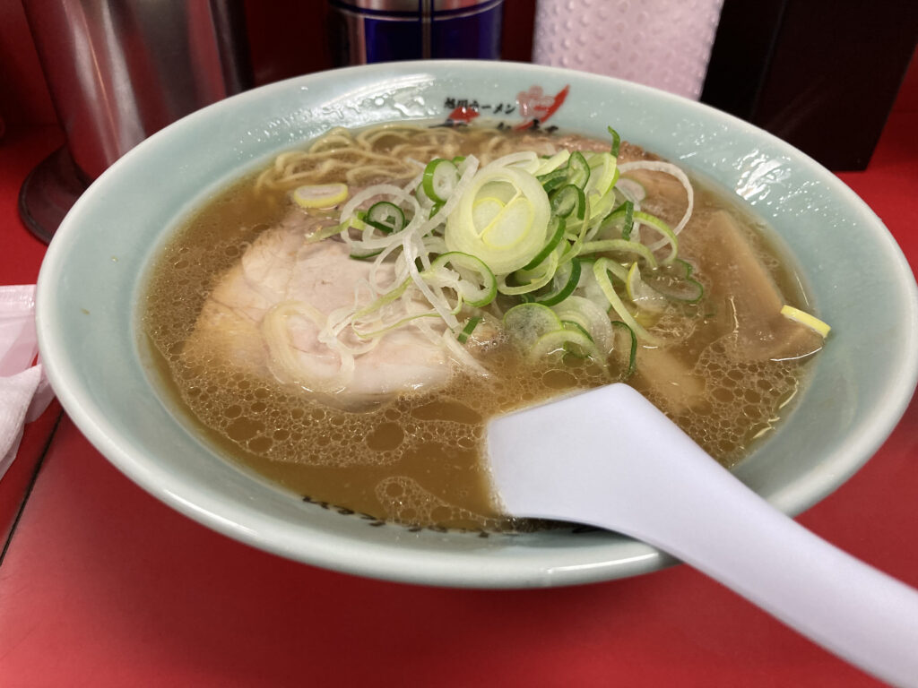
camera-to-chashu pork slice seen at (296, 316) distance ... 8.5 inches
camera-to-sliced green onion seen at (500, 221) distance ... 8.3 inches
camera-to-point (204, 177) distance ... 9.7 inches
camera-to-point (464, 394) distance ... 8.0 inches
camera-to-point (239, 528) distance ... 5.8 inches
camera-to-point (438, 376) distance ... 8.1 inches
d(point (464, 394), the chashu pork slice seen at (296, 316)) ... 1.8 inches
distance between point (239, 528) and the sliced green onion seen at (500, 221) ... 3.9 inches
